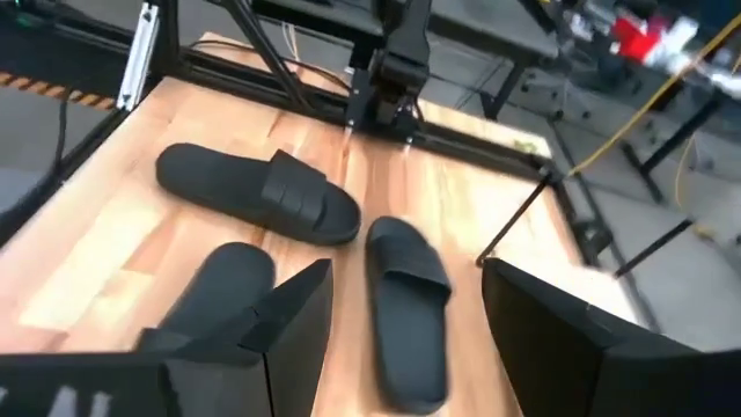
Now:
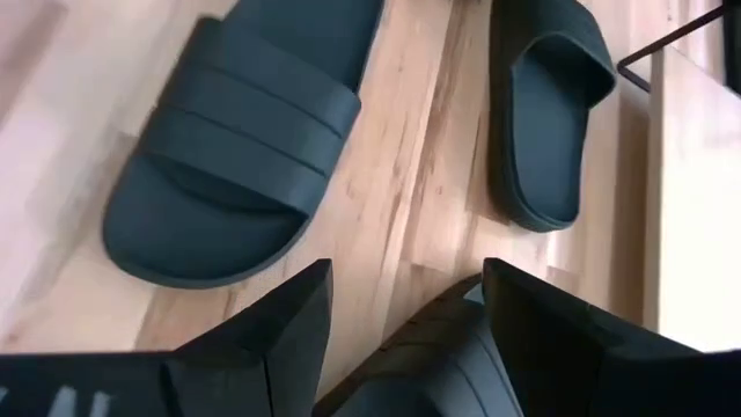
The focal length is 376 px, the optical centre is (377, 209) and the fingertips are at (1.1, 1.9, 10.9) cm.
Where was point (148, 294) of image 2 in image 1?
out of view
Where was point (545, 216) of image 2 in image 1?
[420, 400]
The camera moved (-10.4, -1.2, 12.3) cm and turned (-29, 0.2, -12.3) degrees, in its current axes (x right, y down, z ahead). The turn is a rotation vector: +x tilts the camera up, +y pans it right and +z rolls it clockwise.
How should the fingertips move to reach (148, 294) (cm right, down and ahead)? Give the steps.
Match in image 1: out of view, so can't triangulate
Depth: about 18.9 cm
Right of the camera = (x - centre x) * depth / focal length = (148 - 377) * 18.9 / 376 = -11.5 cm
Down from the camera = (y - centre y) * depth / focal length = (294 - 209) * 18.9 / 376 = 4.3 cm
From the fingertips = (right, down, depth) - fingertips = (-11.5, 4.3, 18.9) - (1.1, 1.9, 10.9) = (-12.6, 2.4, 8.0) cm
Between the fingers? no
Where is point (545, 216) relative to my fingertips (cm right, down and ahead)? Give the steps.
Match in image 1: (420, 400)
Lens distortion: small
Corrected for the turn = (420, 400) rotated by (29, -0.2, 12.3) degrees = (396, 201)
Shift in x = 396 - 545 = -149 px
Pixels from centre = 396 - 377 = 19 px
Depth = (focal length * move right - pixels from centre * move ahead) / shift = (376 * (-10.4) - 19 * 12.3) / (-149) = (-3910.4 - 233.7) / (-149) = -4144.1 / (-149) = 27.8 cm
Right of the camera = (x - centre x) * depth / focal length = (545 - 377) * 27.8 / 376 = 12.4 cm
Down from the camera = (y - centre y) * depth / focal length = (216 - 209) * 27.8 / 376 = 0.5 cm
From the fingertips = (right, down, depth) - fingertips = (12.4, 0.5, 27.8) - (1.1, 1.9, 10.9) = (11.3, -1.4, 16.9) cm
Between the fingers? no
